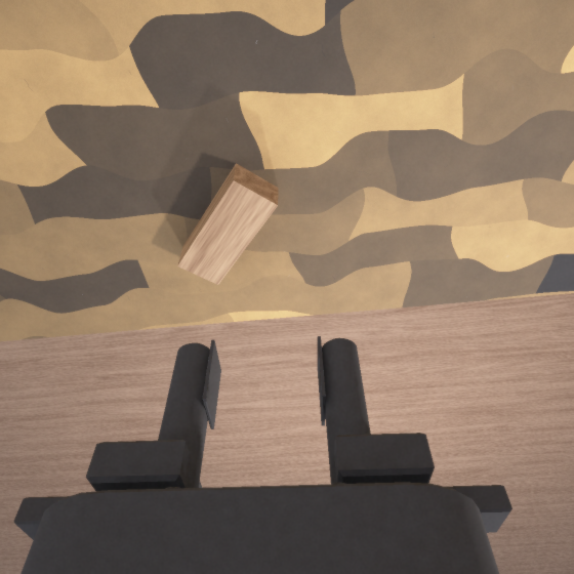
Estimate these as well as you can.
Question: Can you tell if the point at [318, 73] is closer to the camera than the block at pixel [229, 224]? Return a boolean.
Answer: True

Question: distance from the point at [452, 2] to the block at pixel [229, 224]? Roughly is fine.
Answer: Approx. 25 cm

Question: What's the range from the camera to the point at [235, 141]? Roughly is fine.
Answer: Approx. 41 cm

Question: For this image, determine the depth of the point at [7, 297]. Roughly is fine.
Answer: Approx. 54 cm

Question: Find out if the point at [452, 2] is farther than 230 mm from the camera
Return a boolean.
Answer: True

